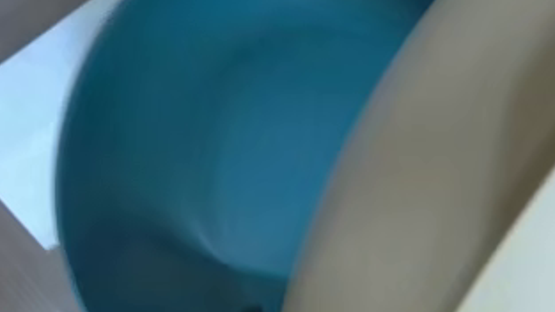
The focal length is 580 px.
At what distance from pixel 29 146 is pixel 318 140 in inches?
4.71

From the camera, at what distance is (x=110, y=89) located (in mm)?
212

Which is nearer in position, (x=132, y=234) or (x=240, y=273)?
(x=132, y=234)

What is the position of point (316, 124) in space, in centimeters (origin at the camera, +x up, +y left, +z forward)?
(1.3, -1.7, 24.7)

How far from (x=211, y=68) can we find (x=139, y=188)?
0.06 meters

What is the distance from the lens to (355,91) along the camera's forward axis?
246 millimetres

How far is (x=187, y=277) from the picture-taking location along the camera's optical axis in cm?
23.4

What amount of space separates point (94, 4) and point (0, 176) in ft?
0.26

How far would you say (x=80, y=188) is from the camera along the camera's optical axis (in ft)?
0.69

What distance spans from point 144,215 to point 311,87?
8.6cm

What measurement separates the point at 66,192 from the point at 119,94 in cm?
4.0

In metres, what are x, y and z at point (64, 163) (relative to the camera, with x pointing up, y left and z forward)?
(-0.003, 0.076, 0.206)

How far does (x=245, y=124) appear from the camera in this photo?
0.792 ft

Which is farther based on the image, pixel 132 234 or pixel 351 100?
pixel 351 100

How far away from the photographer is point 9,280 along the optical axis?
242 mm

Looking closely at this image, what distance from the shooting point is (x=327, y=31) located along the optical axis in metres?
0.24

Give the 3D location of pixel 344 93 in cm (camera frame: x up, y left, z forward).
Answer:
(2.7, -2.9, 24.6)

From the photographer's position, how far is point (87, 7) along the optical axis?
230 mm

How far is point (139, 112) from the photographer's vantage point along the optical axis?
0.724ft

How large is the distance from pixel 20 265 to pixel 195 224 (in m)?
0.08
